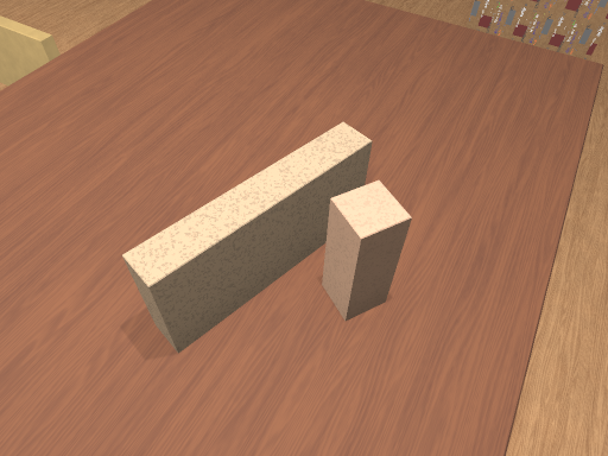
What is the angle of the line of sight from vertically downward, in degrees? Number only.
39
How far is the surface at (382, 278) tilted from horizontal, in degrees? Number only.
90
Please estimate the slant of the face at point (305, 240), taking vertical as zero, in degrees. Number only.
0
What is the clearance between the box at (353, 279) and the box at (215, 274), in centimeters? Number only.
3.5
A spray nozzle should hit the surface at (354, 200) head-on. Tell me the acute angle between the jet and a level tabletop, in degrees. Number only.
90
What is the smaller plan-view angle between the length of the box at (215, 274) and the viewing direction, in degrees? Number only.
45
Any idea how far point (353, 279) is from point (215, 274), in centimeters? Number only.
11.5
